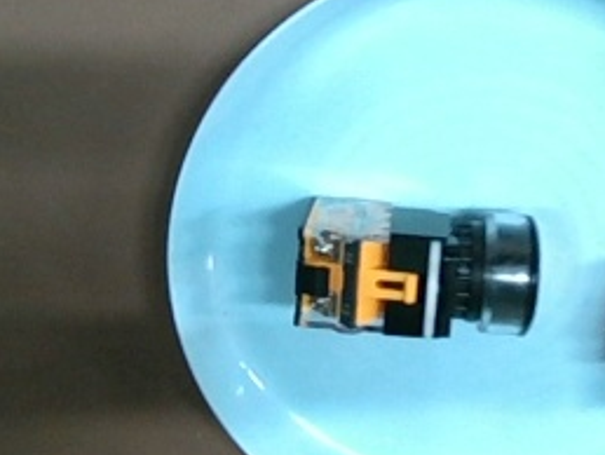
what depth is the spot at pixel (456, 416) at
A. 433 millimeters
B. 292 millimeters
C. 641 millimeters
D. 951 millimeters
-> B
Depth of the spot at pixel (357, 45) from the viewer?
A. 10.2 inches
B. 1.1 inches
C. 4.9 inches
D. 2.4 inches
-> A
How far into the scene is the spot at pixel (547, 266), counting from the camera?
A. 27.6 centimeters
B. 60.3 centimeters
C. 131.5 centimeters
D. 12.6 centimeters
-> A
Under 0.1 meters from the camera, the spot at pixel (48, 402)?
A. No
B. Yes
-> A
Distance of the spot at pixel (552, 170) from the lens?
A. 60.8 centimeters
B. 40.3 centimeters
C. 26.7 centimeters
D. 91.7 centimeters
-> C
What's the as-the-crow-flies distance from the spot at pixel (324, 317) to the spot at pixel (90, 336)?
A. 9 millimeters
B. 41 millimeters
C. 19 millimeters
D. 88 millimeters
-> D
